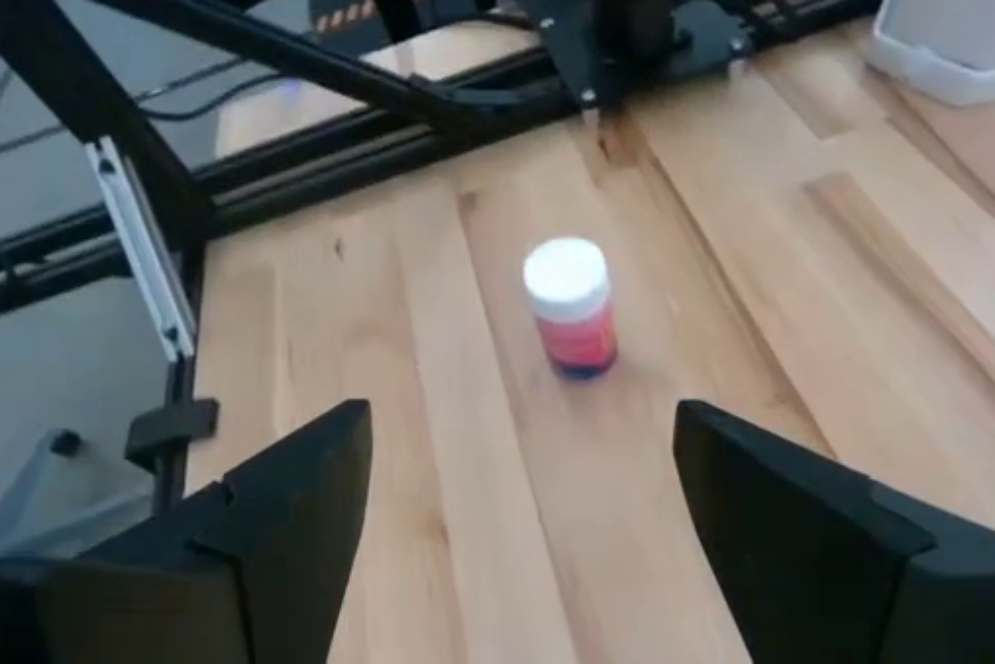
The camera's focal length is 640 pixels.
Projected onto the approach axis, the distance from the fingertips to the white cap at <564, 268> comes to 187 millimeters.
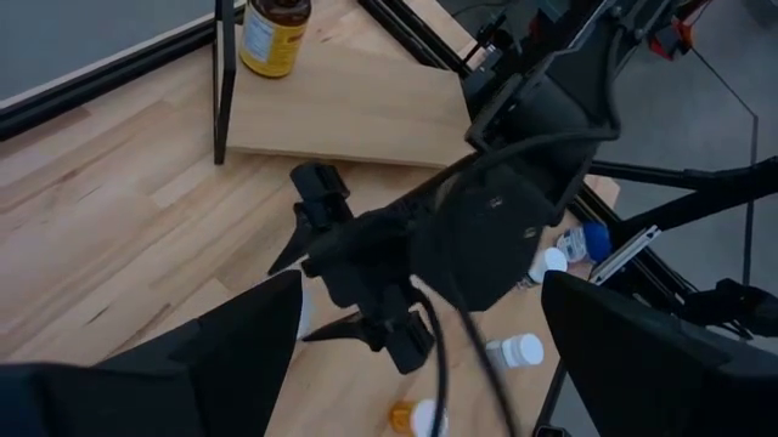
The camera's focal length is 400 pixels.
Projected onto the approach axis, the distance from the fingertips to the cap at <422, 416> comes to 238 millimeters.
